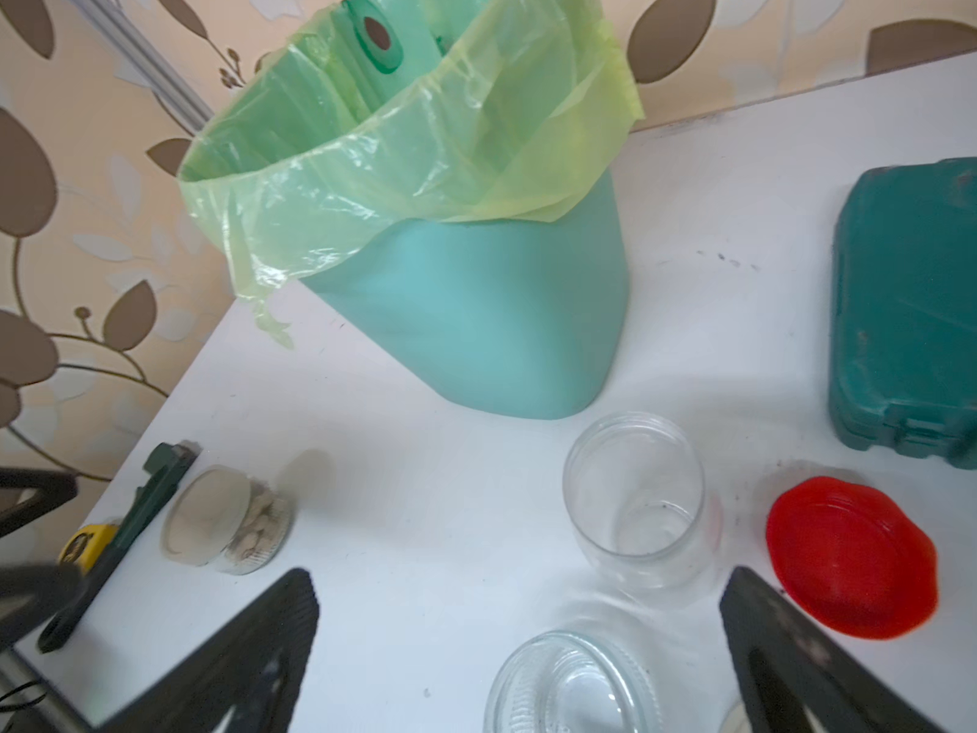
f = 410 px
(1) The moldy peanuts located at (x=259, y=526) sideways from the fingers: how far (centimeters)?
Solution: 24.2 cm to the left
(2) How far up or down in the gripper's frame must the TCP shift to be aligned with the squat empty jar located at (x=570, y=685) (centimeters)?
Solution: 19.7 cm down
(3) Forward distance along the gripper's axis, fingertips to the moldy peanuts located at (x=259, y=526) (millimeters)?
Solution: Around 216 mm
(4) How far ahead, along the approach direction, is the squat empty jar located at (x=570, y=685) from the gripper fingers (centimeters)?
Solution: Around 8.2 cm
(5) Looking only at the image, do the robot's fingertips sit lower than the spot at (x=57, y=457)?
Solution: Yes
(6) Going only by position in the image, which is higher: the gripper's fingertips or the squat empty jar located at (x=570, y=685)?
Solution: The gripper's fingertips
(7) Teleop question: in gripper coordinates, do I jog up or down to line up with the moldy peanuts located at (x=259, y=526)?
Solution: Down
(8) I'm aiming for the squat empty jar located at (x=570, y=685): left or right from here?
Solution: Right
